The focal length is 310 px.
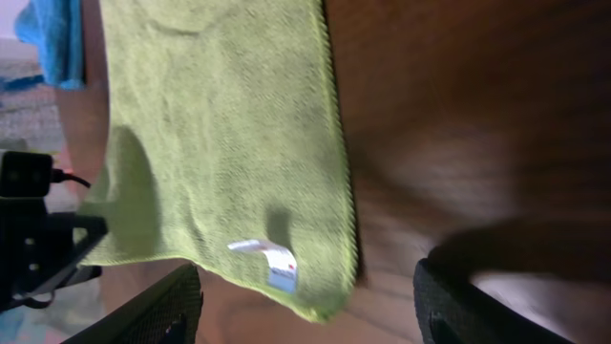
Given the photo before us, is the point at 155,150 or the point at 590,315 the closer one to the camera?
the point at 590,315

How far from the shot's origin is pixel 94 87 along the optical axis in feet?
1.328

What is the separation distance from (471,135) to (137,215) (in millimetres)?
275

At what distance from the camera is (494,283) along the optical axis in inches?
3.12

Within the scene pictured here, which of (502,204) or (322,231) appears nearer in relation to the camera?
(502,204)

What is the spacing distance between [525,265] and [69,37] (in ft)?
1.697

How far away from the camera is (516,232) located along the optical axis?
0.073 meters

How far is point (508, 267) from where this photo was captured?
0.076 m

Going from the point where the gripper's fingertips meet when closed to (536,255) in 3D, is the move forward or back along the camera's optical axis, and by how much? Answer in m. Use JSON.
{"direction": "back", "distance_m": 0.023}

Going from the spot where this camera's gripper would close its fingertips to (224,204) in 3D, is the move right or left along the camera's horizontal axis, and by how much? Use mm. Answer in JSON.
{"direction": "left", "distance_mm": 44}

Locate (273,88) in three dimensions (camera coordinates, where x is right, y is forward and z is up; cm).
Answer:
(-1.2, 12.9, 3.4)

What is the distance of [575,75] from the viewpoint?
0.200ft

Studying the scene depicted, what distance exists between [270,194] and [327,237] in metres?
0.038

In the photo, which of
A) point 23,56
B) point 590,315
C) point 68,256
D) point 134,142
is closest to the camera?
point 590,315

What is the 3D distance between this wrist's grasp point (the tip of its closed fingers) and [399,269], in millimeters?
32

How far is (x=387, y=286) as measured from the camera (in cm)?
10.5

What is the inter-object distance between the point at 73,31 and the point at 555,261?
1.693 feet

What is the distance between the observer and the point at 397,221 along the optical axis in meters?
0.098

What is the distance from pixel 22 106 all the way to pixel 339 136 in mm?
1249

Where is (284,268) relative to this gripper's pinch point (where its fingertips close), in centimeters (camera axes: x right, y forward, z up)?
(-0.8, 5.3, -1.2)

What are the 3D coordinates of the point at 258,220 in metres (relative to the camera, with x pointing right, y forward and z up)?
(-0.023, 0.157, -0.025)

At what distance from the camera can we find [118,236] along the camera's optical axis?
0.849 feet

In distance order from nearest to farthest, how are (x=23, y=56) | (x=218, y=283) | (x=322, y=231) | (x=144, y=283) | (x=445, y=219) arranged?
(x=445, y=219) → (x=322, y=231) → (x=218, y=283) → (x=144, y=283) → (x=23, y=56)

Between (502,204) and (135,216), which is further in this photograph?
(135,216)

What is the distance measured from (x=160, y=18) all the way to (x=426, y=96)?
0.191m

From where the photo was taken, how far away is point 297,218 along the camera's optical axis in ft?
0.435

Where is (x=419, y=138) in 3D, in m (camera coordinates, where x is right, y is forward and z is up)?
(0.033, 0.087, 0.009)
